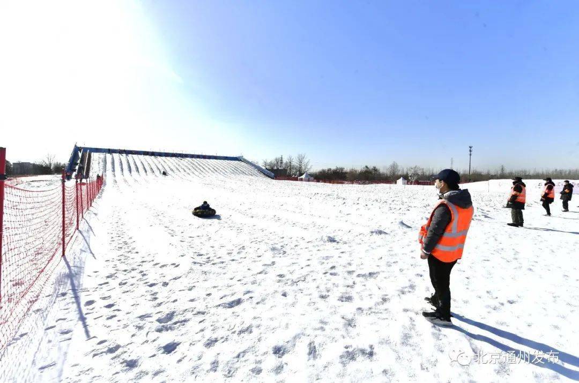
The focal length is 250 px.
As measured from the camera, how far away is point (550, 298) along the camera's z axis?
12.7ft

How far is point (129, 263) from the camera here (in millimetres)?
5418

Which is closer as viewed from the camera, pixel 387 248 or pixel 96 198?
pixel 387 248

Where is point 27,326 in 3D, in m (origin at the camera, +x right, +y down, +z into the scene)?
(-3.41, 1.76, 3.21)

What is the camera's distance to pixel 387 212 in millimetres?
11445

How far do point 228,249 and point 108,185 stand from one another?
2892 centimetres

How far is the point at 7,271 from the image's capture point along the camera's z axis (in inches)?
190

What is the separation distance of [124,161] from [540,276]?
182 feet

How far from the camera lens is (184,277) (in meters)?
4.70

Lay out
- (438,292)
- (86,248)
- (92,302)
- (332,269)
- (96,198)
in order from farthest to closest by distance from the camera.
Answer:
1. (96,198)
2. (86,248)
3. (332,269)
4. (92,302)
5. (438,292)

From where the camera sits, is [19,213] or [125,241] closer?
[125,241]

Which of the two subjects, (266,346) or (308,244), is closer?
(266,346)

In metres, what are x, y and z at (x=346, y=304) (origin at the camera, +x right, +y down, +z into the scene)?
(0.85, 1.70, 3.71)

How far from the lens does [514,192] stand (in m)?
8.86

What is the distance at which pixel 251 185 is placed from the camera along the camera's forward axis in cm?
2886

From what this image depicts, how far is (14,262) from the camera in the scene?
530cm

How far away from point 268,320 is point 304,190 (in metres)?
20.9

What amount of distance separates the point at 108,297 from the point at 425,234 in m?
4.88

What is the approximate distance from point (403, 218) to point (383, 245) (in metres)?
3.98

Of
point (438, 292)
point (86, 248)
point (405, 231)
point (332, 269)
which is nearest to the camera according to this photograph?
point (438, 292)

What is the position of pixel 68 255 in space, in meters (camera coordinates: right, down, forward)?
(-5.14, 1.48, 5.73)

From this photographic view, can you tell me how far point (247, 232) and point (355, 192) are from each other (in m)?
17.0

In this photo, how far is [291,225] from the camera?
904cm
